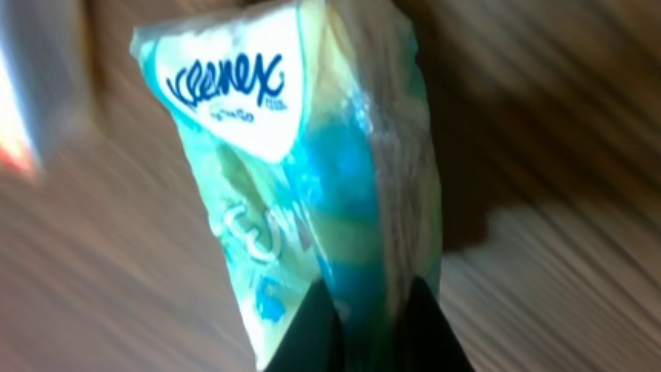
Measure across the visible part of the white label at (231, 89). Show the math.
Real span ≈ 1.9 cm
Opposite edges: (225, 25), (238, 146)
Span in pixels = √((238 - 225)² + (146 - 25)²) = 122 px
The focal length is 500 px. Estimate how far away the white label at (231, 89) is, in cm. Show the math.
Depth = focal length · real span / span in pixels = 500 · 1.9 / 122 = 7.8 cm
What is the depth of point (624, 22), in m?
0.083
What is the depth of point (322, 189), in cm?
7.0
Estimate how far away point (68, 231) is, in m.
0.173
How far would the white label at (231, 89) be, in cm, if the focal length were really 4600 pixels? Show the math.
Depth = focal length · real span / span in pixels = 4600 · 1.9 / 122 = 71.6 cm
